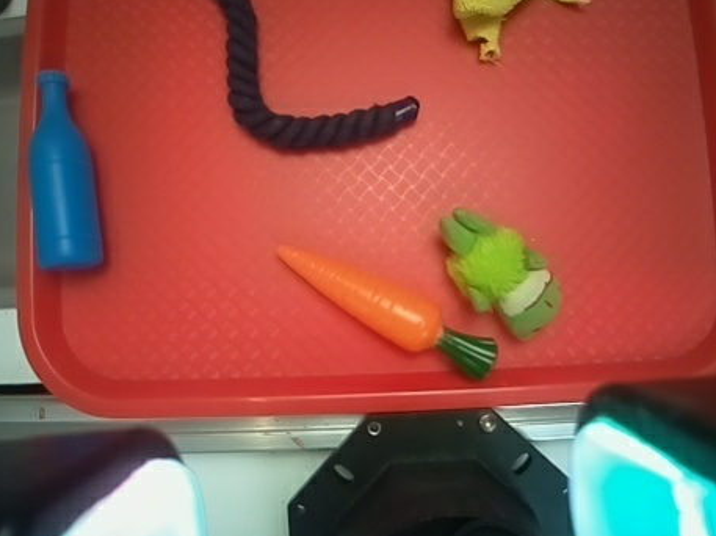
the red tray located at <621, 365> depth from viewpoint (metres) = 0.288
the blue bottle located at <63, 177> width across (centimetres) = 3.1
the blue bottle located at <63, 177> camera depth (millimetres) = 265
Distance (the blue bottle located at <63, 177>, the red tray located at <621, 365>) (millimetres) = 321
